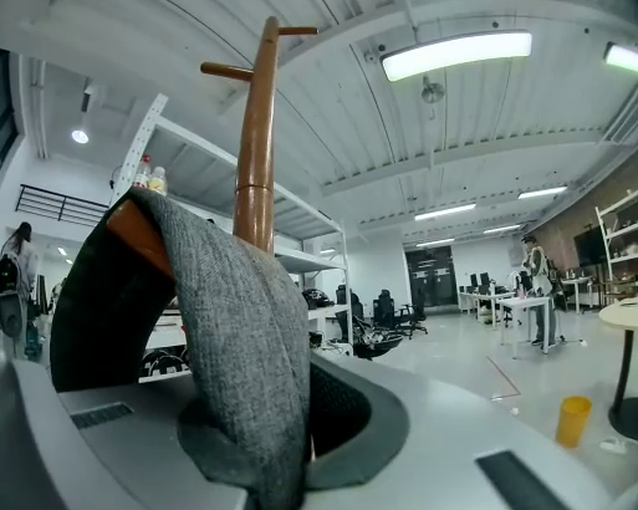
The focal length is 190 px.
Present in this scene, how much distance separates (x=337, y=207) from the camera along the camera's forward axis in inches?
145.06

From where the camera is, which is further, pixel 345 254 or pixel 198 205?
pixel 345 254

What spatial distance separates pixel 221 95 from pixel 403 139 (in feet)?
6.750

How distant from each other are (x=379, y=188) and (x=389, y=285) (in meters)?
2.783

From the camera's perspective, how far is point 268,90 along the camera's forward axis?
0.486 feet

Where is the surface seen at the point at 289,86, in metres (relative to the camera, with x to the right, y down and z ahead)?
(-0.223, -1.487, 1.305)

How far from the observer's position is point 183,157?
725mm

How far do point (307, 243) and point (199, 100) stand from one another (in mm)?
1951

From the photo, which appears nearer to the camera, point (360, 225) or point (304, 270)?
point (304, 270)

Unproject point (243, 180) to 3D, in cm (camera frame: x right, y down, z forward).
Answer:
(-5.7, -5.7, 13.0)

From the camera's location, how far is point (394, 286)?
4846 millimetres

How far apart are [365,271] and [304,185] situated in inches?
123.28

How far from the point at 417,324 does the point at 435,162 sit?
13.368ft

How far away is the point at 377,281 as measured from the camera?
500.5 centimetres

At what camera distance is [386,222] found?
13.846 ft

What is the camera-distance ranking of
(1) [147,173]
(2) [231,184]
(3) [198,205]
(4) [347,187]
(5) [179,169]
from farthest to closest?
(4) [347,187] → (3) [198,205] → (2) [231,184] → (5) [179,169] → (1) [147,173]

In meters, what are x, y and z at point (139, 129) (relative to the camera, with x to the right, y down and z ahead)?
(-0.638, -0.466, 0.425)

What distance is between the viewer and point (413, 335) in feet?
13.270

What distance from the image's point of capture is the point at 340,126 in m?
1.830

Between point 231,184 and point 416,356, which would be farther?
point 416,356

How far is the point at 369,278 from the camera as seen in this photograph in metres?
5.068

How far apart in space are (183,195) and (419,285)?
19.605ft

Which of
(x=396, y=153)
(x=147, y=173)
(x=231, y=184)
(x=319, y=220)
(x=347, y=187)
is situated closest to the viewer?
(x=147, y=173)
